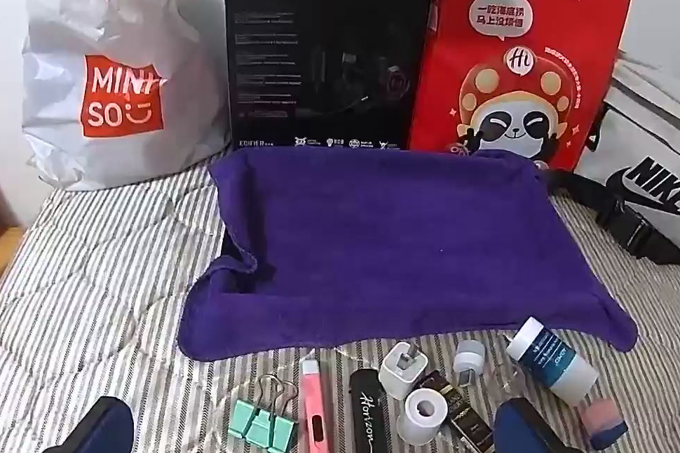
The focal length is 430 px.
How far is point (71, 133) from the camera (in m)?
0.38
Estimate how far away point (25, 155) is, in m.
0.57
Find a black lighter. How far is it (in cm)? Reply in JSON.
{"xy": [368, 433], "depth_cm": 26.8}
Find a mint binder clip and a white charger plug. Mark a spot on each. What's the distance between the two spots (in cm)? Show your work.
Mint binder clip: at (263, 426), depth: about 26.6 cm
White charger plug: at (403, 369), depth: about 28.3 cm
Offset across the image: about 9.9 cm
Depth offset = 28.3 - 26.6 = 1.7 cm
Distance = sqrt(offset across the image^2 + depth offset^2) = sqrt(9.9^2 + 1.7^2) = 10.0 cm
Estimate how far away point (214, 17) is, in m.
0.40
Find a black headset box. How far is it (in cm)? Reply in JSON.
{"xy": [322, 64], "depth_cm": 41.6}
